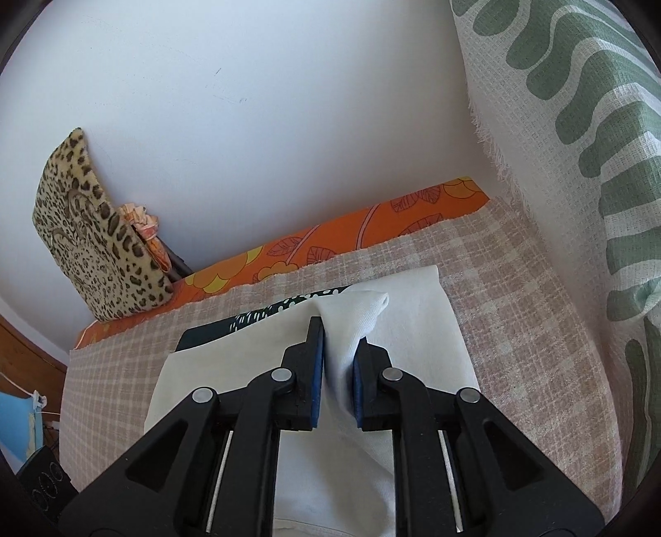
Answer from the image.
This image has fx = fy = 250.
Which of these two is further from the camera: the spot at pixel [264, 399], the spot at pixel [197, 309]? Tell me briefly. the spot at pixel [197, 309]
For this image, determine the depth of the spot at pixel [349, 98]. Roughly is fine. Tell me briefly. Approximately 27 cm.
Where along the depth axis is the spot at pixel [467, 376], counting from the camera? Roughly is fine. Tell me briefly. Maybe 10 cm.
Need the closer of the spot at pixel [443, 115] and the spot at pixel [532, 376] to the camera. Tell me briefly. Should be the spot at pixel [532, 376].
